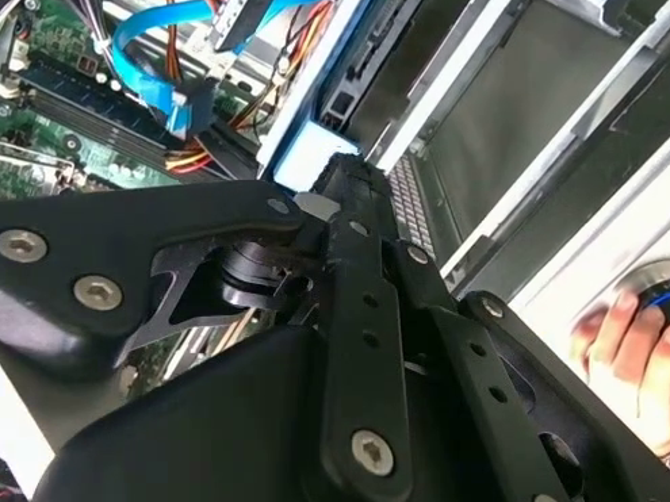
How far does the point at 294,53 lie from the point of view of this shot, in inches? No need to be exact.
Approx. 10 in.
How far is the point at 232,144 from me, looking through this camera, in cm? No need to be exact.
Approx. 26 cm.
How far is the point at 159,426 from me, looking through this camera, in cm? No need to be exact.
Approx. 6 cm.
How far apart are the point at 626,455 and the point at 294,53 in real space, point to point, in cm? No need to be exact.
Approx. 21 cm.
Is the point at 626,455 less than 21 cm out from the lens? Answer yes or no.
Yes.
